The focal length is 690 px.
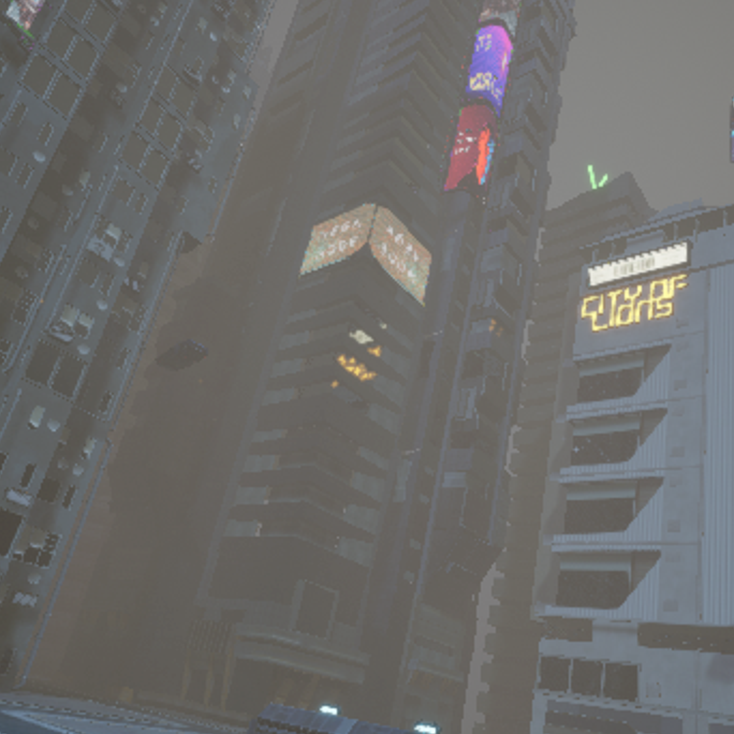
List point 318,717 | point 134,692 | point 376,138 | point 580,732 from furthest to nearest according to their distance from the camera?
point 376,138 → point 134,692 → point 580,732 → point 318,717

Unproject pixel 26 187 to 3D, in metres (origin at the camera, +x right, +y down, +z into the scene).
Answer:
(-18.09, -9.27, 39.90)

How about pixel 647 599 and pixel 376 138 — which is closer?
pixel 647 599

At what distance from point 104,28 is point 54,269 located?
1563cm

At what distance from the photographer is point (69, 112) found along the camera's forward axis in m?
42.8

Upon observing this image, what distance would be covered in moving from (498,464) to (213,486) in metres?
25.0

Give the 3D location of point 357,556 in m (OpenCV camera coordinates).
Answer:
(-0.69, 15.65, 54.58)

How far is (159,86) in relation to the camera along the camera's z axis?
47.9 m

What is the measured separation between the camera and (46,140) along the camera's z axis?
41.5m

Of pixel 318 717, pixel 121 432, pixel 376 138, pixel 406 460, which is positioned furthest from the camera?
pixel 121 432

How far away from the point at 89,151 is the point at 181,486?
26.0m

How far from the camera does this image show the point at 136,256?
150 feet

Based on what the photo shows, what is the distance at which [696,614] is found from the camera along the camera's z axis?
4447 centimetres

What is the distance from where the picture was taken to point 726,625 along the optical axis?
4237 centimetres

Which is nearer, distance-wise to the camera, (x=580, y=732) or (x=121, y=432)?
(x=580, y=732)

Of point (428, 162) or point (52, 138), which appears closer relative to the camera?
point (52, 138)

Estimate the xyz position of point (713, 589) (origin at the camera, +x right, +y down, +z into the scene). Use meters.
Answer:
(24.17, 15.53, 44.60)

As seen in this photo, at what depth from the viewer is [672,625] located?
45.1m

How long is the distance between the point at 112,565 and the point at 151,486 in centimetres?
868

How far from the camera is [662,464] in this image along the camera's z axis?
51.7 metres

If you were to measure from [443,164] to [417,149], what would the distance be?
14.6 feet

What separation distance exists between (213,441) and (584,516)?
1239 inches

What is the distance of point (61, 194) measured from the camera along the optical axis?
42904mm
